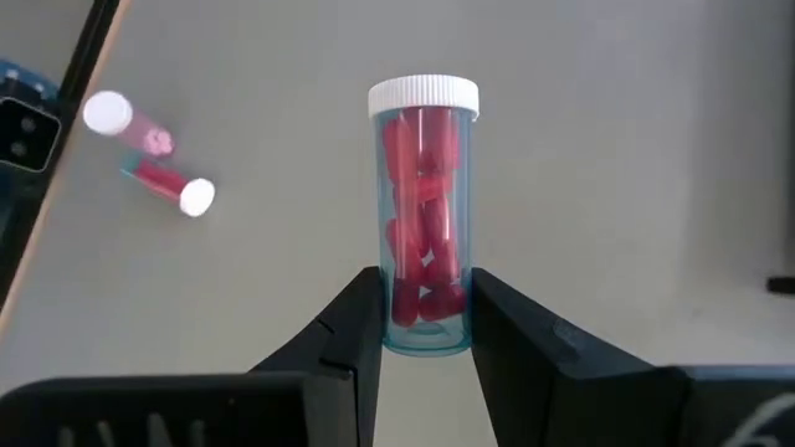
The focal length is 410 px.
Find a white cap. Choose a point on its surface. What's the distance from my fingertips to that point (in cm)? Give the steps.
Where the fingertips would meet: pixel (435, 290), depth ~ 10.9 cm
White cap: pixel (415, 91), depth ~ 8.9 cm
Ahead = object depth - fingertip depth = 8.9 - 10.9 = -2.0 cm
Right of the fingertips ~ -0.6 cm
Down from the fingertips ~ -4.7 cm
Straight-line distance = sqrt(ahead**2 + right**2 + down**2) = sqrt((-2.0)**2 + (-0.6)**2 + (-4.7)**2) = 5.1 cm
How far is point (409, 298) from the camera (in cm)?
9.4
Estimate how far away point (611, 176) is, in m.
0.290
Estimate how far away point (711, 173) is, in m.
0.288
